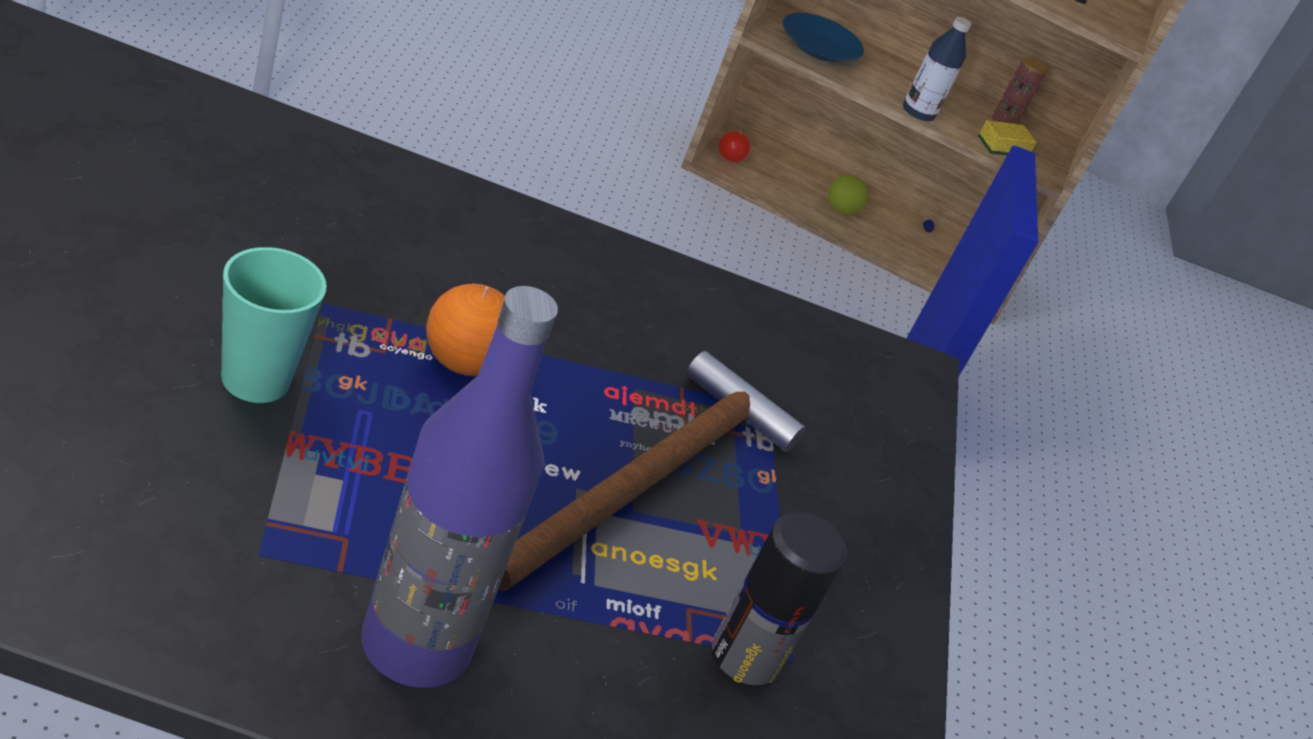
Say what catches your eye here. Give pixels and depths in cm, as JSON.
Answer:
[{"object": "cup", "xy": [264, 332], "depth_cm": 107.8}, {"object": "can", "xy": [777, 598], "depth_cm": 101.5}]

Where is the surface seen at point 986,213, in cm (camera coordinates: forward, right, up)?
(245.8, 53.5, 25.3)

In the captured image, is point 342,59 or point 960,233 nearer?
point 342,59

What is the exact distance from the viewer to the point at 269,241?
1.28 meters

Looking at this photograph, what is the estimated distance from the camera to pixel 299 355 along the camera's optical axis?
1123mm

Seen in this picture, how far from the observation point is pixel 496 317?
3.904 feet

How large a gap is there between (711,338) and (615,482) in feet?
0.84

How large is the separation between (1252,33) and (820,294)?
1222 millimetres

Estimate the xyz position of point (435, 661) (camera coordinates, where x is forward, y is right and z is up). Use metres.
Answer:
(0.974, -0.142, -0.188)

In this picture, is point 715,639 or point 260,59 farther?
point 260,59

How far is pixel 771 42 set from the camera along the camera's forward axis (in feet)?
9.31

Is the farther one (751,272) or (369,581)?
(751,272)

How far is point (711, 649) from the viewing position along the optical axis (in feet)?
3.56

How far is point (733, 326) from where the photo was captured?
1.39m

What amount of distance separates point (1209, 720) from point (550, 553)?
1574 mm

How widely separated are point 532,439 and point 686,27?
271.9 centimetres

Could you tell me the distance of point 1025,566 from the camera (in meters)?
2.44

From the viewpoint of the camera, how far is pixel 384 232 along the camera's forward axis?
1.33m
